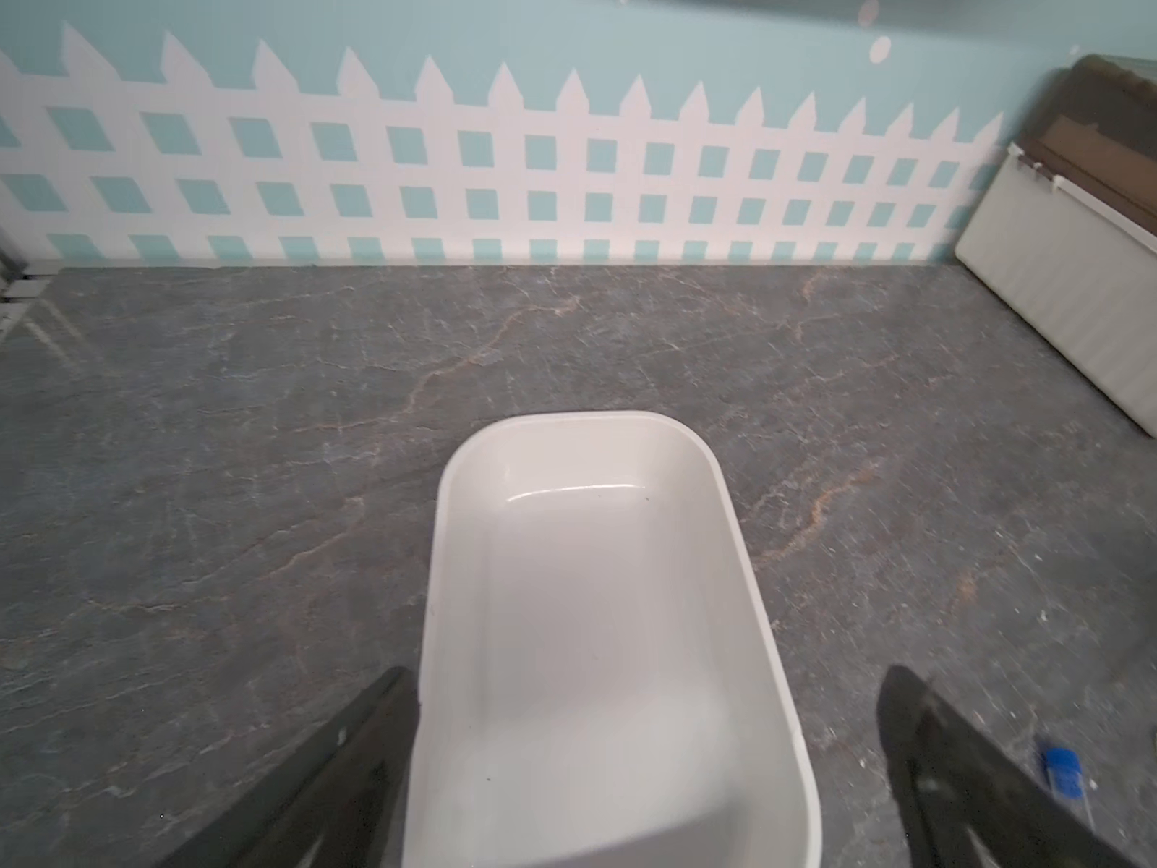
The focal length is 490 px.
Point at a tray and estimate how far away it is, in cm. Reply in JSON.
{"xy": [581, 421], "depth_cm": 30.5}
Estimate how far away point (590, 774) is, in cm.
24.7
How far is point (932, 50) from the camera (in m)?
0.487
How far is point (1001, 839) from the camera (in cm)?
6.4
